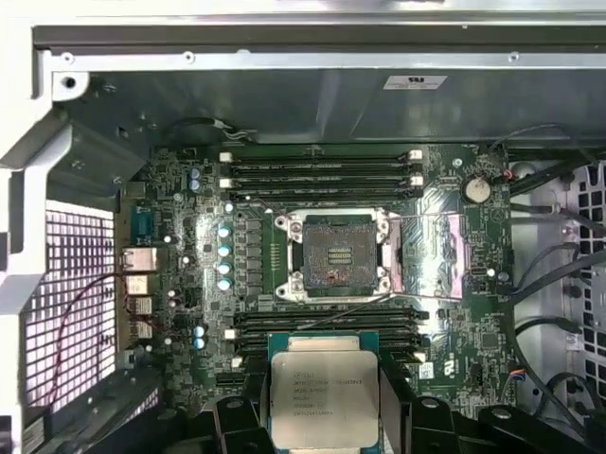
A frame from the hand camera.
Question: Looking at this photo, what's the depth of the spot at (154, 155)? Answer in a sentence.
Answer: The z-distance from the camera to the spot at (154, 155) is 12.0 inches.

Question: What distance is there between the spot at (356, 50) and the spot at (134, 187)? Answer in a sentence.
Answer: The spot at (356, 50) and the spot at (134, 187) sit about 7.7 inches from each other.

Question: please estimate depth for the spot at (134, 187)
Answer in a sentence.
Answer: Relative to the camera, the spot at (134, 187) sits at a depth of 10.9 inches.

Question: depth of the spot at (56, 412)
Answer in a sentence.
Answer: The distance from the camera to the spot at (56, 412) is 7.6 inches.

Question: For this image, determine the depth of the spot at (443, 356). Answer in a sentence.
Answer: The spot at (443, 356) appears at a camera distance of 11.9 inches.

Question: Please tell me whether the spot at (356, 50) or the spot at (479, 200) is farther from the camera. Answer in a sentence.
Answer: Looking at the spot at (356, 50) and the spot at (479, 200), the one further back is the spot at (479, 200).

